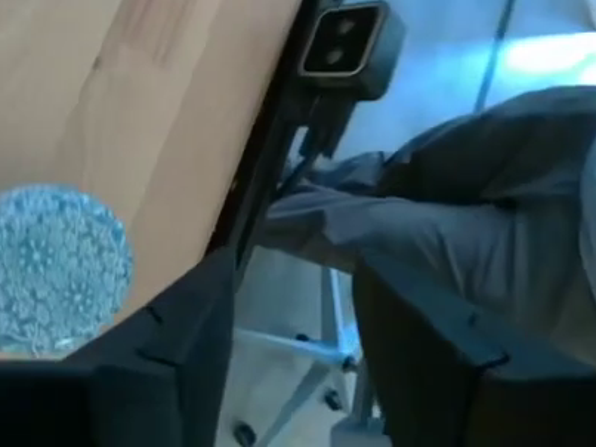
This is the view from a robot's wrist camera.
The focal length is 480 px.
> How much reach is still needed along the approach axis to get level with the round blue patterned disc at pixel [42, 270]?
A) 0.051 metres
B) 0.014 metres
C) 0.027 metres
A)
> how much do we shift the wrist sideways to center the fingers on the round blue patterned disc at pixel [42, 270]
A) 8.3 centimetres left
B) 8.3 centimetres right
A)
